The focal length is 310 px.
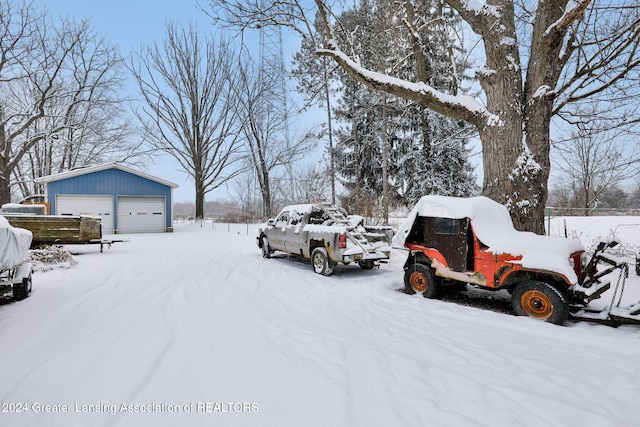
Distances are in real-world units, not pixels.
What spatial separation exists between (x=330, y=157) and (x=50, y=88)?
1983 cm

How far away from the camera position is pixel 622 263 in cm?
418

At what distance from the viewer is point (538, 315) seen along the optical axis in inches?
177

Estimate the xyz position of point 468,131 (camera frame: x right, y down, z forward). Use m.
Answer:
(4.75, -2.63, 9.81)

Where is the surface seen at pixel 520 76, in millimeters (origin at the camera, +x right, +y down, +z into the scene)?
(4107, -2806, 6277)

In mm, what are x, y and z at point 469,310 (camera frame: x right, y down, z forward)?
(2466, 1600, 5055)

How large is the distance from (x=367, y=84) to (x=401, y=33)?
5456 millimetres

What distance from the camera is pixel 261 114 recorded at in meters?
29.3

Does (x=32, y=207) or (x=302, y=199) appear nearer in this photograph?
(x=32, y=207)

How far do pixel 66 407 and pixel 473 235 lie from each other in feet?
18.0

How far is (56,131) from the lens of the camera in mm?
21062

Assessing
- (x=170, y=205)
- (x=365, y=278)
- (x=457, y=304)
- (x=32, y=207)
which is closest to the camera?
(x=457, y=304)

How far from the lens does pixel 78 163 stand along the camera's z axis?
29328mm

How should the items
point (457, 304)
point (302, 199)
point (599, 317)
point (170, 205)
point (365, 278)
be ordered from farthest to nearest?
point (302, 199) → point (170, 205) → point (365, 278) → point (457, 304) → point (599, 317)

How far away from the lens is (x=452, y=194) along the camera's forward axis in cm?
1972

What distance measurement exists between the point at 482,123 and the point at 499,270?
3.30 metres

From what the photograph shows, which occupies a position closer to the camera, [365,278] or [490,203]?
[490,203]

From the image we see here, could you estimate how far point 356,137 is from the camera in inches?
932

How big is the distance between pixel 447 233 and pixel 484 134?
2.51m

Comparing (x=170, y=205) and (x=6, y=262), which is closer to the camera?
(x=6, y=262)

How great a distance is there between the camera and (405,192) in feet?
68.8

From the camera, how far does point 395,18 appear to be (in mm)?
10766

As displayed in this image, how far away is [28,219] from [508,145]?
1429 cm
